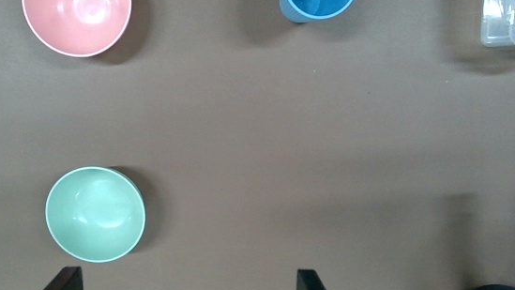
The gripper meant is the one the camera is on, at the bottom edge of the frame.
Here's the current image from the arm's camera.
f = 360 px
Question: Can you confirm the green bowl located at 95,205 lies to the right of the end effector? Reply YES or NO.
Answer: NO

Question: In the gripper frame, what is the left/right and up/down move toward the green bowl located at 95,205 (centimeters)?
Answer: left by 16.6, down by 7.2

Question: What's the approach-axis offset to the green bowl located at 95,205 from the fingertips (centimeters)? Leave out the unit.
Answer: 36.7

